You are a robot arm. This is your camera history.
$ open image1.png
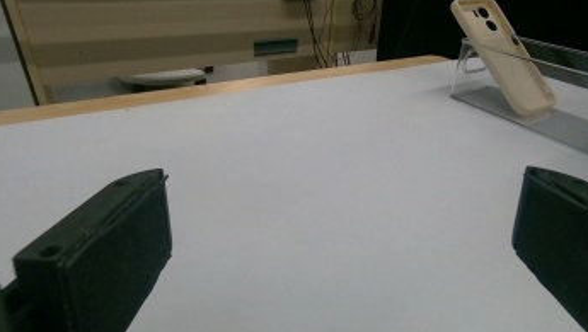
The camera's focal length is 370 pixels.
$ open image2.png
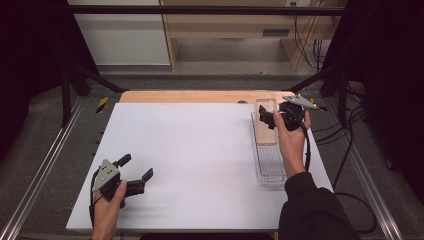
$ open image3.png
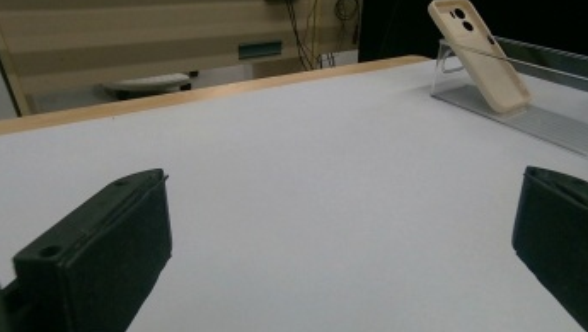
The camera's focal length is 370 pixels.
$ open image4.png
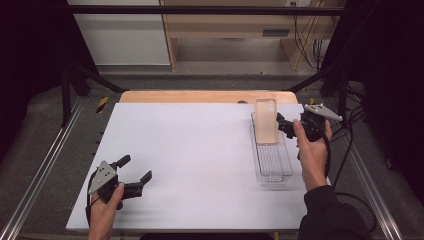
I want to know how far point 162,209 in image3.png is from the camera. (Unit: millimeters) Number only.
90
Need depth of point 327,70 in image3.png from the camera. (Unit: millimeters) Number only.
618
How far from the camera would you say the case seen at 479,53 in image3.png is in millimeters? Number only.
453
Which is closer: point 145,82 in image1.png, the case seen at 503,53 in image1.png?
case seen at 503,53 in image1.png
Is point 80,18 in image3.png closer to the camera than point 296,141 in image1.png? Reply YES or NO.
NO.
